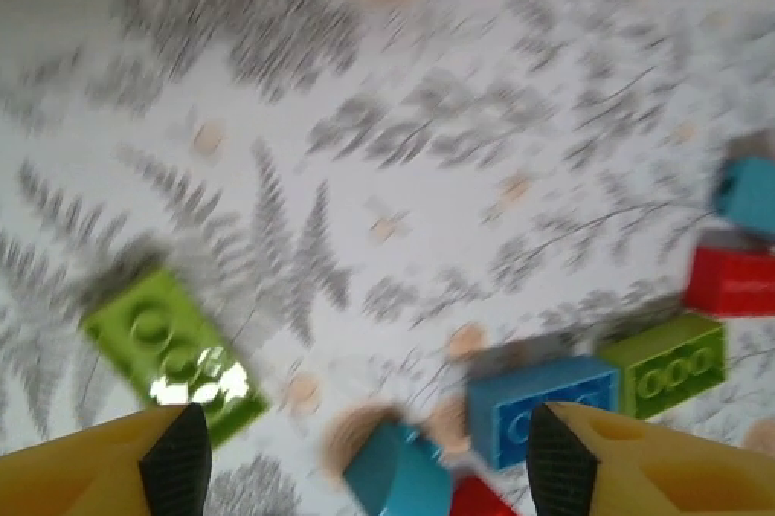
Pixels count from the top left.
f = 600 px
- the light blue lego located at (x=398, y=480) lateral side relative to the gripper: Right
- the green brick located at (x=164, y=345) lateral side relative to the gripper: Left
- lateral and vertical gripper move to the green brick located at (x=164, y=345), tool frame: Left 65 mm and down 50 mm
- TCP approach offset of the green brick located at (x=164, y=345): 84 mm
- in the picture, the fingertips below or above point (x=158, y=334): Below
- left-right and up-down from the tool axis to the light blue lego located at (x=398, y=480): Right 13 mm and down 112 mm
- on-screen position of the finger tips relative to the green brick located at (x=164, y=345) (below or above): Below
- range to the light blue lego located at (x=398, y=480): 219 mm
